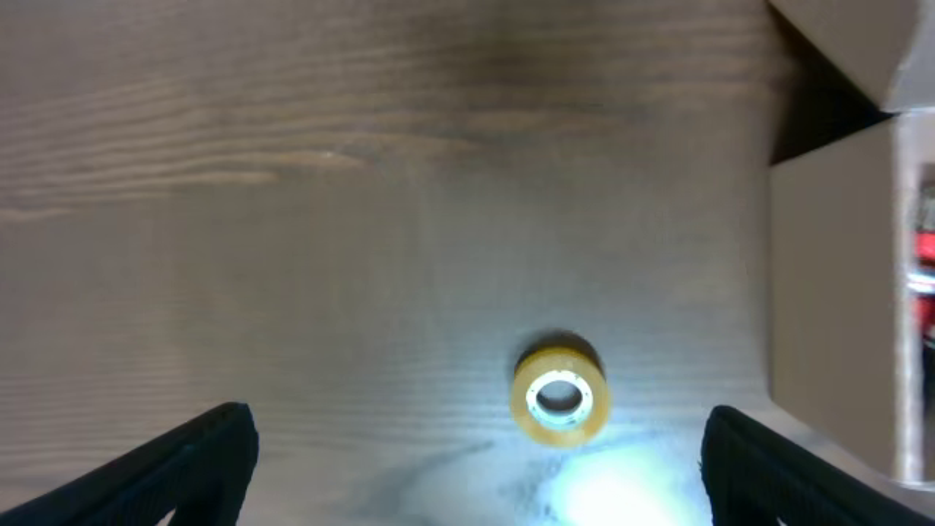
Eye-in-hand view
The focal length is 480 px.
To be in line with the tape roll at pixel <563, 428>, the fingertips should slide 52 mm to the right.
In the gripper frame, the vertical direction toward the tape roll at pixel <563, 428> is down.
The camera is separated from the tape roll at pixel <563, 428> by 269 mm.
